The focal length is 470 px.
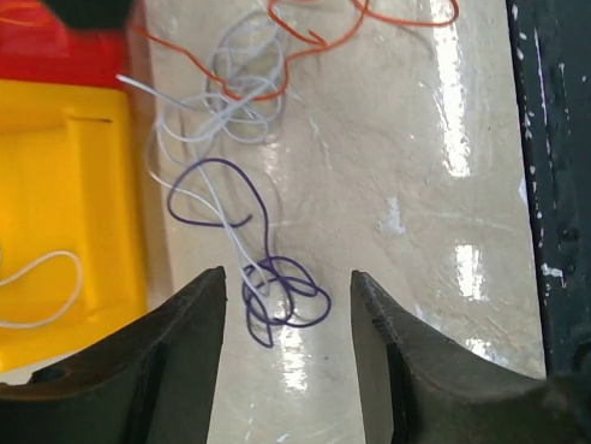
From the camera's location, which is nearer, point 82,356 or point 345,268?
point 82,356

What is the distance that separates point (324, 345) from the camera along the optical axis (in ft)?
0.84

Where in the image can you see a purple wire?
(290, 295)

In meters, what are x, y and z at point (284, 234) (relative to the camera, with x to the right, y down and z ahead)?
(-0.006, 0.006, 0.254)

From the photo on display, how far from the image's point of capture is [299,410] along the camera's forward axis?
26.1 centimetres

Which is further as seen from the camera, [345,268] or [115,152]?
[345,268]

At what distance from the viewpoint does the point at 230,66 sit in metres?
0.25

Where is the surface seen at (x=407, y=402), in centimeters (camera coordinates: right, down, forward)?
(1.6, 2.6, 6.8)

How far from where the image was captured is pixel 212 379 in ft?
0.42

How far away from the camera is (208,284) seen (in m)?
0.13

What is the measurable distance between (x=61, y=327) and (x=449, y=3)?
24.5cm

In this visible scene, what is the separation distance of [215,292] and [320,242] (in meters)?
0.13

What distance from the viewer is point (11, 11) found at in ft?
0.85

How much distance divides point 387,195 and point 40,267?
20.0cm

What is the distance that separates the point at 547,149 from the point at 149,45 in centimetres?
21.8

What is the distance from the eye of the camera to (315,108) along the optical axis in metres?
0.25

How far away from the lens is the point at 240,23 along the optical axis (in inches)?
9.79

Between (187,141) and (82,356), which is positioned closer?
(82,356)
